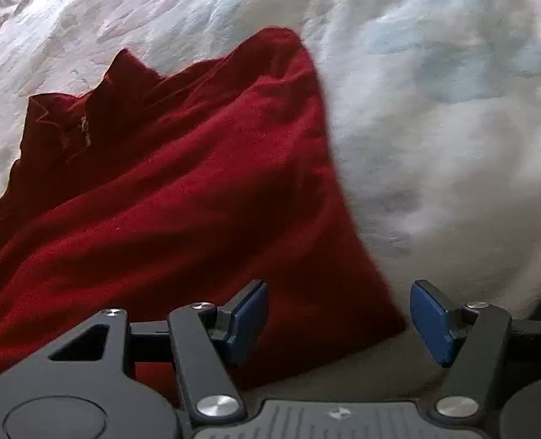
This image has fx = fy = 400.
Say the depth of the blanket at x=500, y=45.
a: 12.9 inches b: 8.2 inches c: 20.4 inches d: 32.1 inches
b
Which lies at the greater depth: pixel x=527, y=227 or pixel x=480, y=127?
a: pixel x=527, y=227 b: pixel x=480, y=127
b
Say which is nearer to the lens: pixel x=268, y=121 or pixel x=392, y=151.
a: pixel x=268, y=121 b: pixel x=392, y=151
b
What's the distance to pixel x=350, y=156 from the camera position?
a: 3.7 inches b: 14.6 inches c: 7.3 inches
c
